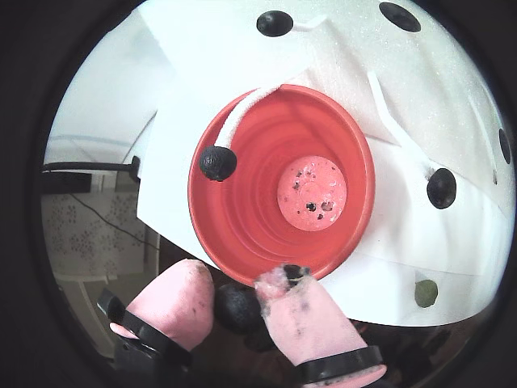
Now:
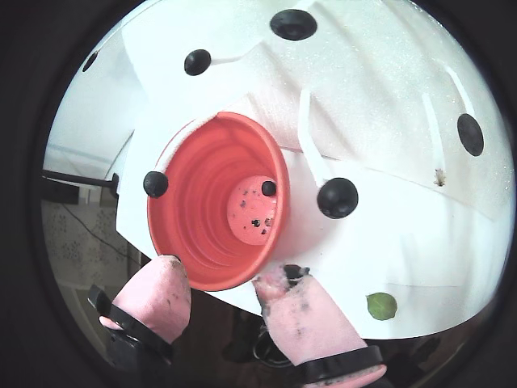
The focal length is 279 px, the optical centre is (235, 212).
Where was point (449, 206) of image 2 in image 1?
out of view
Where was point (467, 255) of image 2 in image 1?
out of view
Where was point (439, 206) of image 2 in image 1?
out of view
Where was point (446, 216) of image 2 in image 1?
out of view
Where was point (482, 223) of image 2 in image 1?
out of view
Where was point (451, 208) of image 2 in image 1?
out of view
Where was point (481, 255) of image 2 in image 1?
out of view
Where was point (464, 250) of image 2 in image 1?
out of view
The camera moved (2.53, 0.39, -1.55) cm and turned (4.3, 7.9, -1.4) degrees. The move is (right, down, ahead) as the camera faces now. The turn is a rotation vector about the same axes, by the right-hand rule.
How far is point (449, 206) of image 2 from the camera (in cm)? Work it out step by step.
Same point in image 1: out of view, so can't triangulate
Depth ≈ 14.5 cm
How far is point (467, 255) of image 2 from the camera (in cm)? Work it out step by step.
Same point in image 1: out of view, so can't triangulate
Depth ≈ 14.2 cm
